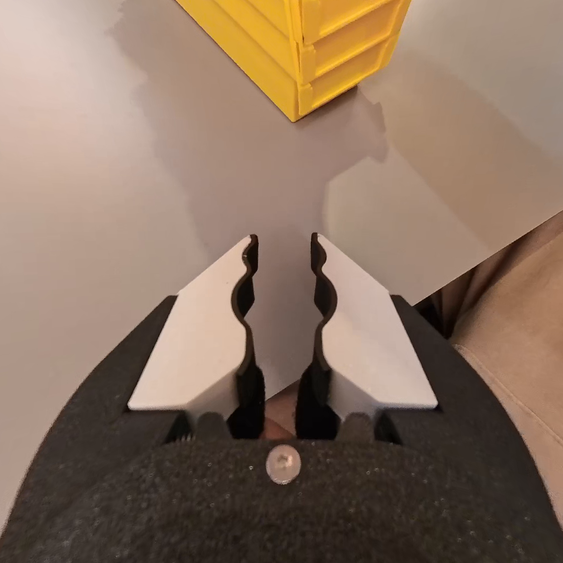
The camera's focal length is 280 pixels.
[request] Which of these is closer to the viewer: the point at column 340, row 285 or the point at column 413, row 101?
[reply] The point at column 340, row 285
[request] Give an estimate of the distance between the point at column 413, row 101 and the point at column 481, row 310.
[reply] Roughly 20.1 centimetres
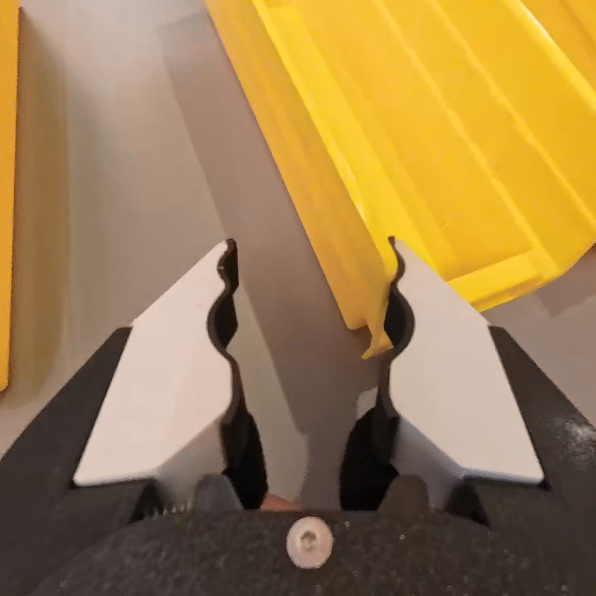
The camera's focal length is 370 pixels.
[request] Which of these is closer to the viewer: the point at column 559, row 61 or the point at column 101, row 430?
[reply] The point at column 101, row 430
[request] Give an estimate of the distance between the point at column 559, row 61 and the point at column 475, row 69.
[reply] Roughly 3.9 centimetres
